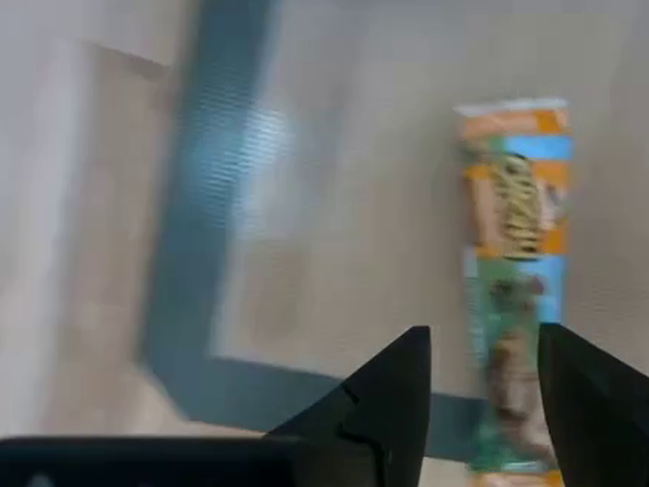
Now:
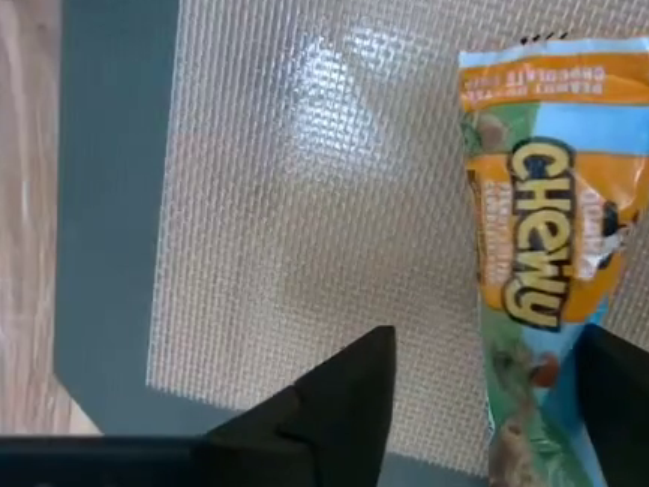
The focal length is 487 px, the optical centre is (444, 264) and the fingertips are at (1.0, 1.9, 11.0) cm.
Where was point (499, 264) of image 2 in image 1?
[493, 230]
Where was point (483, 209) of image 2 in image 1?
[479, 198]
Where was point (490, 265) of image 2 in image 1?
[487, 232]
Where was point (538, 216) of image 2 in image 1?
[517, 196]
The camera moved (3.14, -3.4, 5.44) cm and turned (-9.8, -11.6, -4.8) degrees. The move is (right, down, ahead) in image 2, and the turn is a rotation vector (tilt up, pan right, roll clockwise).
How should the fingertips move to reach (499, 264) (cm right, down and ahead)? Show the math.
In image 1: (493, 230)
Lens distortion: small
Corrected for the turn = (493, 230) rotated by (9.8, 11.6, 4.8) degrees = (606, 150)
Disparity in y = 150 − 264 = -114 px
Pixels from centre = 150 − 264 = -114 px
Depth = (focal length × move down − pixels from centre × move ahead) / disparity = (487 × (-3.4) − (-114) × 5.44) / (-114) = (-1655.8 − (-620.16)) / (-114) = -1035.64 / (-114) = 9.1 cm
Right of the camera = (x − centre x) × depth / focal length = (499 − 444) × 9.1 / 487 = 1.0 cm
Down from the camera = (y − centre y) × depth / focal length = (264 − 264) × 9.1 / 487 = 0.0 cm
From the fingertips = (right, down, depth) − fingertips = (1.0, 0.0, 9.1) − (1.0, 1.9, 11.0) = (0.0, -1.9, -1.9) cm
Would closing now pinch that exact spot? no
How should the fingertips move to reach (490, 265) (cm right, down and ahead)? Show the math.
In image 1: (487, 232)
Lens distortion: small
Corrected for the turn = (487, 232) rotated by (9.8, 11.6, 4.8) degrees = (599, 152)
Disparity in y = 152 − 265 = -113 px
Pixels from centre = 152 − 264 = -112 px
Depth = (focal length × move down − pixels from centre × move ahead) / disparity = (487 × (-3.4) − (-112) × 5.44) / (-113) = (-1655.8 − (-609.28)) / (-113) = -1046.52 / (-113) = 9.3 cm
Right of the camera = (x − centre x) × depth / focal length = (490 − 444) × 9.3 / 487 = 0.9 cm
Down from the camera = (y − centre y) × depth / focal length = (265 − 264) × 9.3 / 487 = 0.0 cm
From the fingertips = (right, down, depth) − fingertips = (0.9, 0.0, 9.3) − (1.0, 1.9, 11.0) = (-0.1, -1.9, -1.7) cm
Would closing now pinch that exact spot? no
